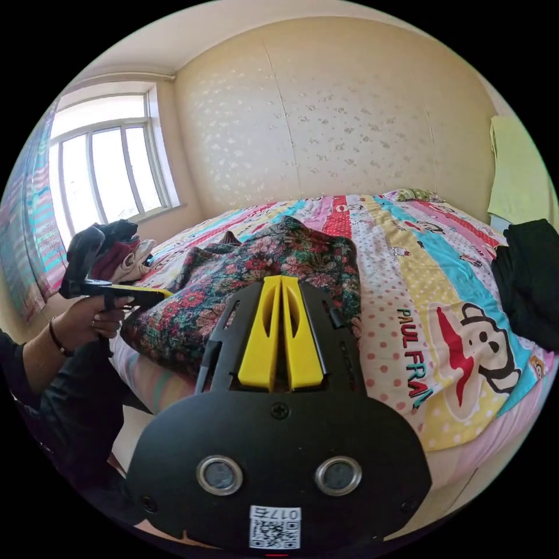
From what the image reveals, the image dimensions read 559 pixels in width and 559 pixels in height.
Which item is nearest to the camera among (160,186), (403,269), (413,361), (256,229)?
(413,361)

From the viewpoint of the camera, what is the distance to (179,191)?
1.66 meters

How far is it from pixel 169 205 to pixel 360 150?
2.27 m

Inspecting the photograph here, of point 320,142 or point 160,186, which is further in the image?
point 160,186

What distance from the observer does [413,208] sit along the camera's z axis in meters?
0.77

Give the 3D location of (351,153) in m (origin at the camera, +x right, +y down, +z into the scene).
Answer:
(0.669, -1.207, 1.122)

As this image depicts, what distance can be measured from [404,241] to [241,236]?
65.5cm

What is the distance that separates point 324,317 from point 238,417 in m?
0.06

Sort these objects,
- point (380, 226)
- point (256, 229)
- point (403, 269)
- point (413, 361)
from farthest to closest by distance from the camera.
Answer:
1. point (256, 229)
2. point (380, 226)
3. point (403, 269)
4. point (413, 361)

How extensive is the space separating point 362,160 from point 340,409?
1.77m

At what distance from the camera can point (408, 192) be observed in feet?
3.08

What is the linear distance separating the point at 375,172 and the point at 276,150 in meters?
0.99

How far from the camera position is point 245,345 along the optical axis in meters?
0.07

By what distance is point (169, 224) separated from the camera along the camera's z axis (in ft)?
5.32

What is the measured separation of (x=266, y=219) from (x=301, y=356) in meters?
1.01

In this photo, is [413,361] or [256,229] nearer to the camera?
[413,361]

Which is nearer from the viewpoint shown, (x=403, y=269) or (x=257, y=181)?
(x=403, y=269)

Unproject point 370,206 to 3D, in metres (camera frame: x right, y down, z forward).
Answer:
(0.617, -0.525, 0.919)

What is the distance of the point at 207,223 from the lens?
56.03 inches

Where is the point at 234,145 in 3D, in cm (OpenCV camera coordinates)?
(-48.9, -155.3, 138.5)

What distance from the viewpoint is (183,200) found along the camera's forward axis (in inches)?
68.59

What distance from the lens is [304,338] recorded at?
0.244 feet

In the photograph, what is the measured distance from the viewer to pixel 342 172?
125.8 cm
